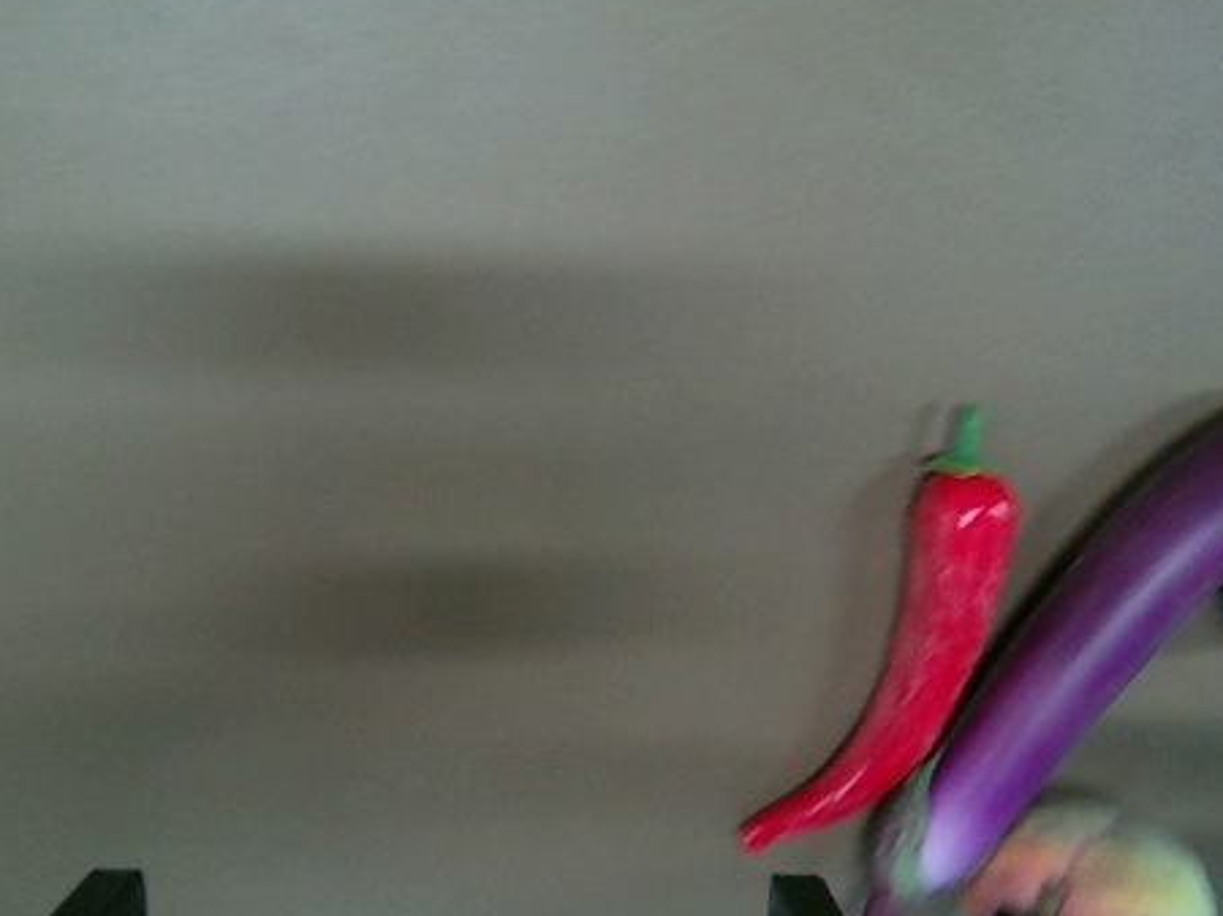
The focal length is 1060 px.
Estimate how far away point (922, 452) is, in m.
0.358
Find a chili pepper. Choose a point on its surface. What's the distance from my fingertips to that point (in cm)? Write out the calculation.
Where the fingertips would meet: at (461, 896), depth ≈ 16.4 cm
Chili pepper: at (963, 512), depth ≈ 34.7 cm
Forward = object depth − fingertip depth = 34.7 − 16.4 = 18.3 cm
Right of the fingertips ≈ 15.4 cm
Down from the fingertips ≈ -5.8 cm
Straight-line distance = √(forward² + right² + down²) = √(18.3² + 15.4² + (-5.8)²) = 24.6 cm
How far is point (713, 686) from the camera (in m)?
0.374
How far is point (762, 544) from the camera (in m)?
0.359
